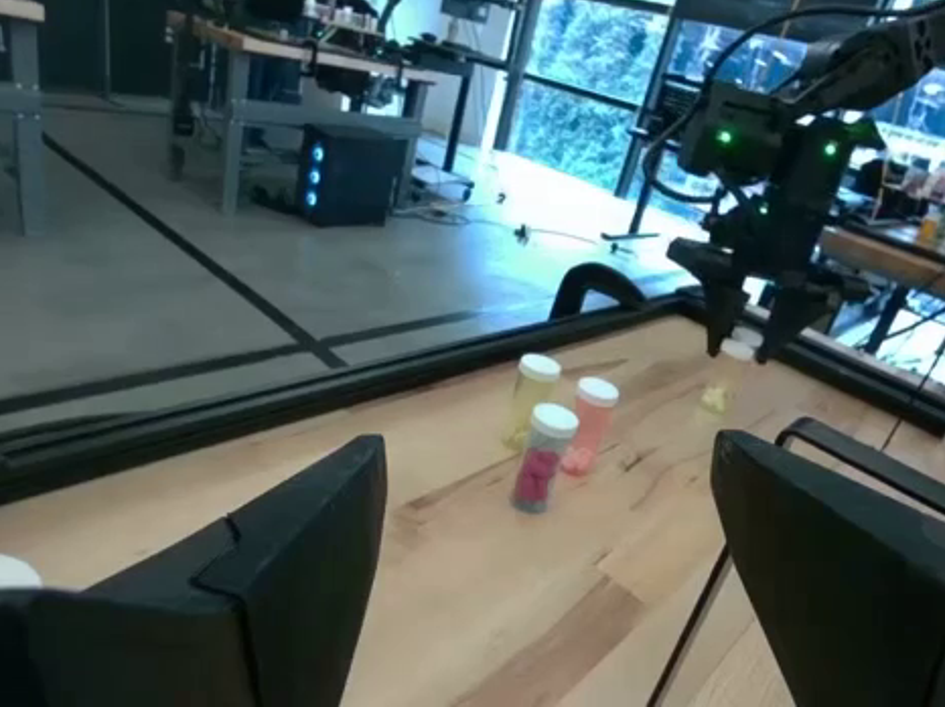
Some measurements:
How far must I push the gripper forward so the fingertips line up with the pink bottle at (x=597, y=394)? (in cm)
28

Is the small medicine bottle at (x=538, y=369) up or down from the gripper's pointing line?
down

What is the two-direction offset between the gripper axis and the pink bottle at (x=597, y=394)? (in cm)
right by 6 and down by 11

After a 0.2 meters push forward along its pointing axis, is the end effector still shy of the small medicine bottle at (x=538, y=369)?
Yes.

